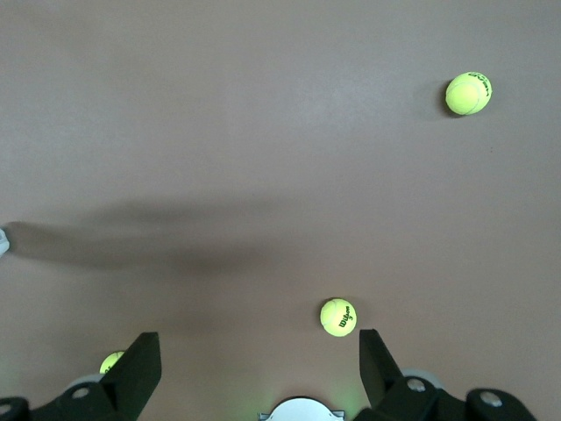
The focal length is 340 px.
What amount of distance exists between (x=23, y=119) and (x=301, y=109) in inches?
20.29

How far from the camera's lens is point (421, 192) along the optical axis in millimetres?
624

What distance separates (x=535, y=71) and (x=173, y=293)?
0.78 meters

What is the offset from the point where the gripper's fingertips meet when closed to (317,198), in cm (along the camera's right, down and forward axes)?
(7.6, -8.4, 47.0)

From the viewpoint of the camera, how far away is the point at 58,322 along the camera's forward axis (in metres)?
0.71

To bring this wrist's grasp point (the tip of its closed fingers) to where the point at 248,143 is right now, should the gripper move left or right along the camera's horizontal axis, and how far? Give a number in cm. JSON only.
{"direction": "left", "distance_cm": 5.1}

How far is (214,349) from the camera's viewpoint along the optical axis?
2.327 feet

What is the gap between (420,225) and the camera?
2.092 feet

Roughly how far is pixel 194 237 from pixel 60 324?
0.36 metres

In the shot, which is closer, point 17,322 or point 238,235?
point 238,235

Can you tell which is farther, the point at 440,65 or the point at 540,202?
the point at 540,202

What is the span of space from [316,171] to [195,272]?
0.31m

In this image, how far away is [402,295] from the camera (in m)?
0.67

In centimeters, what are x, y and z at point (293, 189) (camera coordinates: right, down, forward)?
(1.9, -4.1, 63.1)

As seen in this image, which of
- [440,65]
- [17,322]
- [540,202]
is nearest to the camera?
[440,65]

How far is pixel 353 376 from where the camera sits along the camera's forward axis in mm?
711

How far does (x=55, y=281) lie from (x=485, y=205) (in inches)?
33.75

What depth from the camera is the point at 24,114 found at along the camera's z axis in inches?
24.42

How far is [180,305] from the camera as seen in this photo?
69.1 centimetres

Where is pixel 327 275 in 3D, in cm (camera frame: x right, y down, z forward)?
(8.8, 12.5, 66.5)

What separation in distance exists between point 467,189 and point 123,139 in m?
0.64

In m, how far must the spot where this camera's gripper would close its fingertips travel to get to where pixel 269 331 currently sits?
0.56

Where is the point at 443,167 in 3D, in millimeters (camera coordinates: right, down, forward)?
(291, -81, 613)

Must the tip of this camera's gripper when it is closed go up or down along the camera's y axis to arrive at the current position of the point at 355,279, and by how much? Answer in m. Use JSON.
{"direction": "down", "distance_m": 0.072}

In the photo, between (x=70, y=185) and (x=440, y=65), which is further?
(x=70, y=185)

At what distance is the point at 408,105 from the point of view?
59.4 centimetres

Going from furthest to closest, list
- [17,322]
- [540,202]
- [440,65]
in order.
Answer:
[17,322]
[540,202]
[440,65]
